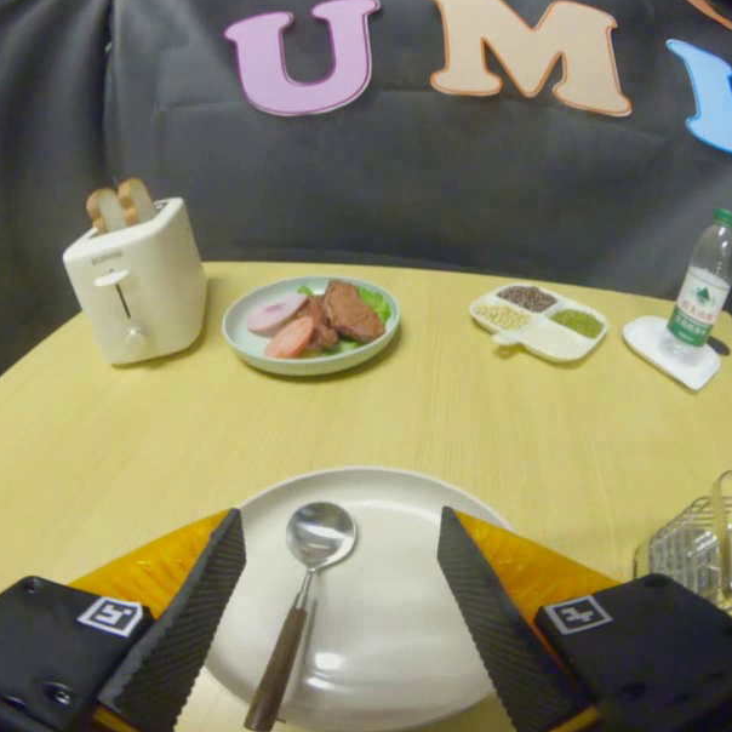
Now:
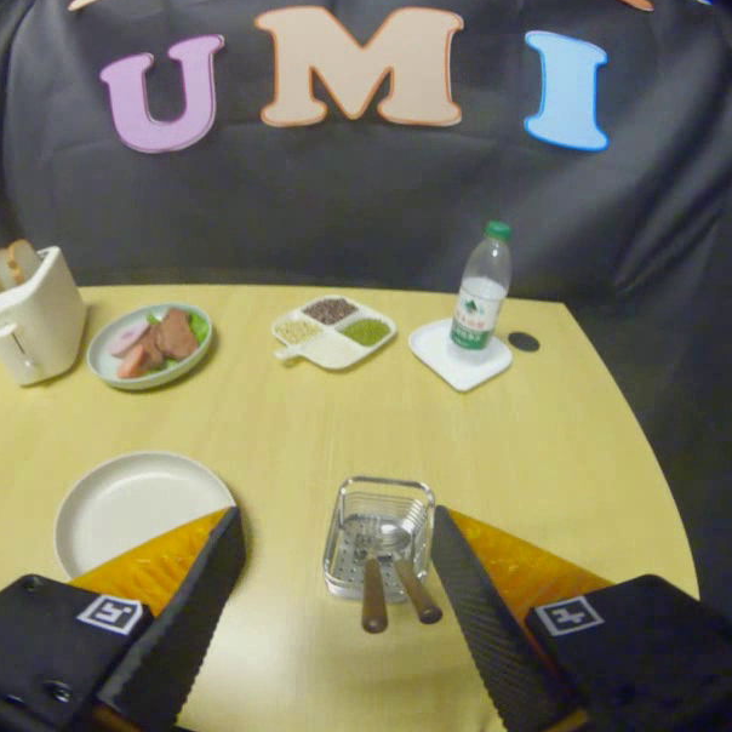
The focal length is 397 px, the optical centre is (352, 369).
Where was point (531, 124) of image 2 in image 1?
[692, 124]
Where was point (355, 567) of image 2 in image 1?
hidden
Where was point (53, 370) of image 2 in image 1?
[168, 345]
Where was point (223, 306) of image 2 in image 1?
[391, 286]
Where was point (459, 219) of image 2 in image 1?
[634, 213]
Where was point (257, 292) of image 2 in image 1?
[426, 276]
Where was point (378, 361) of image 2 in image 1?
[601, 356]
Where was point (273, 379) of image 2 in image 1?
[489, 371]
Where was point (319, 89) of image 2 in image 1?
[492, 61]
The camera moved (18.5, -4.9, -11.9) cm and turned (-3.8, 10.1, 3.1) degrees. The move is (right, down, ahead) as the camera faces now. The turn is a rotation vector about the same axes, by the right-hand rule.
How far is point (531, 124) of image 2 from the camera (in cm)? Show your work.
Same point in image 1: (692, 124)
Lens distortion: too large to triangulate
Depth by eye ≈ 53.2 cm
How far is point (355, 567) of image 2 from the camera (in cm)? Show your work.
Same point in image 1: hidden, so can't triangulate
Depth by eye ≈ 31.4 cm
